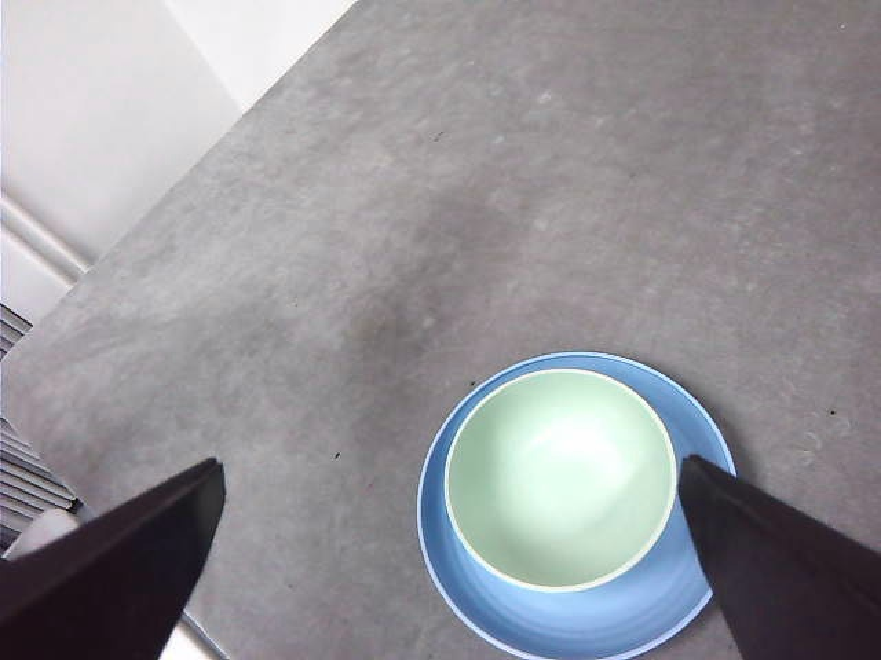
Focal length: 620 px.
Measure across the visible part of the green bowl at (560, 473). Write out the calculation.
True size ≈ 13.4 cm
Edges: (560, 369), (560, 590)
Size in the image = 590 - 369 = 221 px
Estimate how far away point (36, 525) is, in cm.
55.5
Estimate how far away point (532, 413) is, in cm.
42.5
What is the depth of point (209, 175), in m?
0.802
